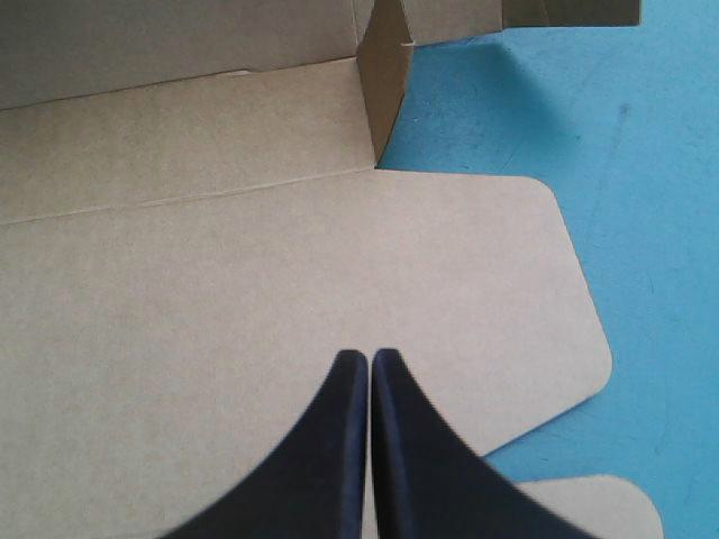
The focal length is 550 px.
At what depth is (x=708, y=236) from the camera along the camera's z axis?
31.3 centimetres

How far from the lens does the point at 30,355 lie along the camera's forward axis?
0.293m

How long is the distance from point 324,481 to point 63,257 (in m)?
0.298

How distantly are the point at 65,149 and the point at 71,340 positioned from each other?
0.132m

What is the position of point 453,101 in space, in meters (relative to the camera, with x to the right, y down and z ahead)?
(0.063, -0.094, 0.367)

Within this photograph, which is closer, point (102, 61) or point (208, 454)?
point (208, 454)

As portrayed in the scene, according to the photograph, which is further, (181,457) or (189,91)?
(189,91)

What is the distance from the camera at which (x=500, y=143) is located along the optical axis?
1.145 feet

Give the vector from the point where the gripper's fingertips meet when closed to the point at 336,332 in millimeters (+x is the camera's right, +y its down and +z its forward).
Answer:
(-13, 15, 170)

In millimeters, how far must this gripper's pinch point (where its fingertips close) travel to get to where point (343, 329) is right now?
171

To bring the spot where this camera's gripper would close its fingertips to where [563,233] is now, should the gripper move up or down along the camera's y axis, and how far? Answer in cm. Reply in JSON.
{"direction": "up", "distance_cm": 3.8}

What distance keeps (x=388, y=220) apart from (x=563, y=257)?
3.92 inches

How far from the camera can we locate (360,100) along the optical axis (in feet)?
1.208

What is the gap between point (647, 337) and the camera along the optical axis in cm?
28.8

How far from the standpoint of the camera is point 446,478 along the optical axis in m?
0.073

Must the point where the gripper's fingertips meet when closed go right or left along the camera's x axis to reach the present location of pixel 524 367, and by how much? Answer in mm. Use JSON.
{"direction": "right", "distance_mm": 82}

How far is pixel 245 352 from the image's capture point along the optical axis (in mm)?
289

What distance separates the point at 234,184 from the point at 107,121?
0.103 metres

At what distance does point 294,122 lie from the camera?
362 millimetres

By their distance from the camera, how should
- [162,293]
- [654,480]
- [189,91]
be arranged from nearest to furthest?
[654,480] < [162,293] < [189,91]

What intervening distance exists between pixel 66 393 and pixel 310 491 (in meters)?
0.259

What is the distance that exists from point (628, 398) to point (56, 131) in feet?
1.220

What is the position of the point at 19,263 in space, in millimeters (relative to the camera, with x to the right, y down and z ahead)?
(-193, 11, 320)

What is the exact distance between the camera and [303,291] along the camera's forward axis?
305 millimetres

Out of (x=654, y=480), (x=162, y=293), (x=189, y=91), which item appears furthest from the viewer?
(x=189, y=91)

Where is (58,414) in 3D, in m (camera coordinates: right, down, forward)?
(-0.148, 0.085, 0.278)

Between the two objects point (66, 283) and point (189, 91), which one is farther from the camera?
point (189, 91)
